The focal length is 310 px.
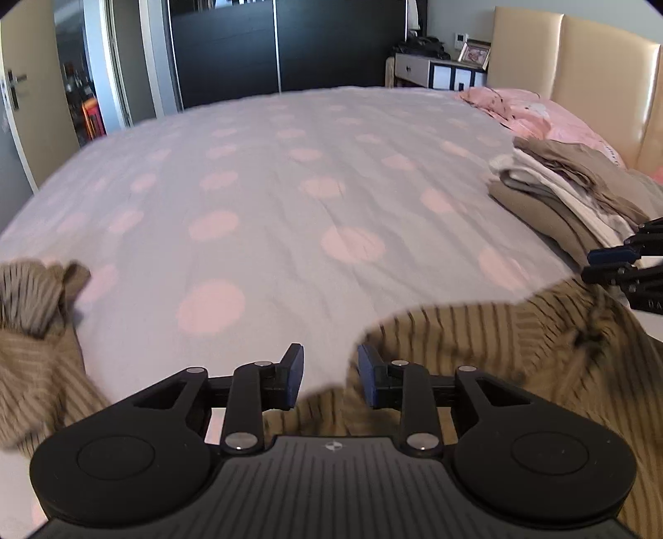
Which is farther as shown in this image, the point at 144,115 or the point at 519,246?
the point at 144,115

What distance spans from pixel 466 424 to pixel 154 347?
27.2 centimetres

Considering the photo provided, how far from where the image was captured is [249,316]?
27.8 centimetres

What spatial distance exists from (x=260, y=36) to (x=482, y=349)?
2226mm

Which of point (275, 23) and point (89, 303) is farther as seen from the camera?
point (275, 23)

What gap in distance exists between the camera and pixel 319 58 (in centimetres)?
174.6

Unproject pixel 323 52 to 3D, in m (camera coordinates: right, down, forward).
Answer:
(-0.073, -1.529, 1.718)

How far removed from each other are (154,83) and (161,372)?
2.18m

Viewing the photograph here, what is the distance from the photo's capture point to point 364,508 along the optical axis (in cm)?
4.2

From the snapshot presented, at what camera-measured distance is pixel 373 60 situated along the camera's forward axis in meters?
1.80

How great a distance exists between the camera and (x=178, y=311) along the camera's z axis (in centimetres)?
28.1

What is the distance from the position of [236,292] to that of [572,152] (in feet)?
1.68

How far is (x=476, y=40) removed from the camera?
1.28m

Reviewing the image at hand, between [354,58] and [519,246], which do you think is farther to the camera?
[354,58]

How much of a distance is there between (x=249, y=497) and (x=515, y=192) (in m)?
0.49

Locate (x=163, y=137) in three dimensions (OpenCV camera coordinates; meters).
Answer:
(-0.505, -0.411, 0.750)

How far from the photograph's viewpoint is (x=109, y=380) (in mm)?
217

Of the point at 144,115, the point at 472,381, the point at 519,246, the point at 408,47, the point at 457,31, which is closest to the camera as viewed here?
the point at 472,381

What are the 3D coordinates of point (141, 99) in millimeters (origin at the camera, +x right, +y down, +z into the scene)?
(-2180, -2000, 2573)

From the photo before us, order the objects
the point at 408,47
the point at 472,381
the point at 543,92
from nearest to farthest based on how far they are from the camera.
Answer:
the point at 472,381, the point at 543,92, the point at 408,47

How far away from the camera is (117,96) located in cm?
225.2

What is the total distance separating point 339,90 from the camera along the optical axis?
1096 mm

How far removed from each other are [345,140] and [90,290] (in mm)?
562
